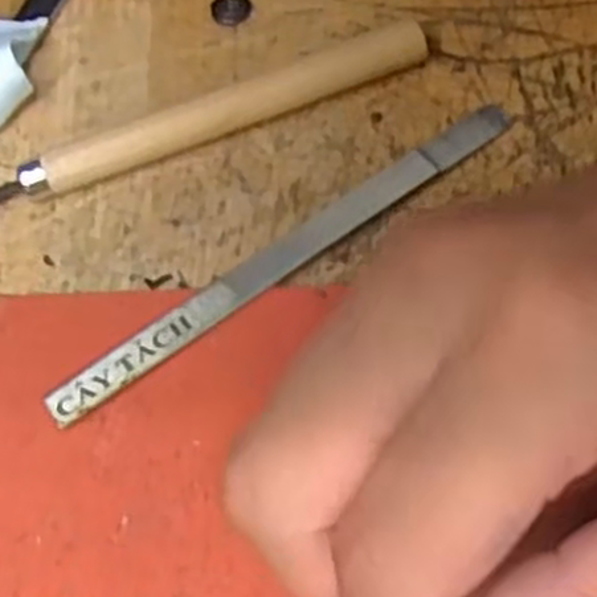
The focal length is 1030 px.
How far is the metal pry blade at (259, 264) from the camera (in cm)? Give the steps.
Edge pixels: (49, 414), (502, 108)
Actual size ≈ 12.9 cm
Size in the image = √((502 - 49)² + (414 - 108)²) = 547 px
Distance = focal length · actual size / size in the image = 1030 · 12.9 / 547 = 24.3 cm
